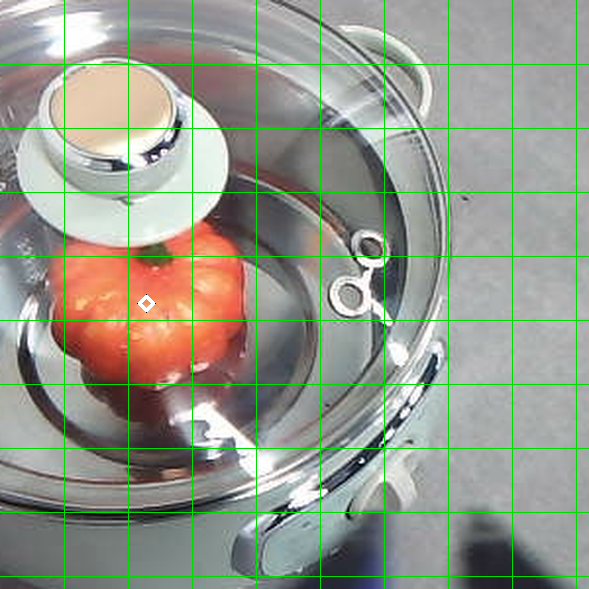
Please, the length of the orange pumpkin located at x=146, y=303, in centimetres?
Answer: Maybe 7.9 centimetres.
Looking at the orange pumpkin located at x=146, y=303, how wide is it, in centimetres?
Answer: About 5.3 centimetres across.
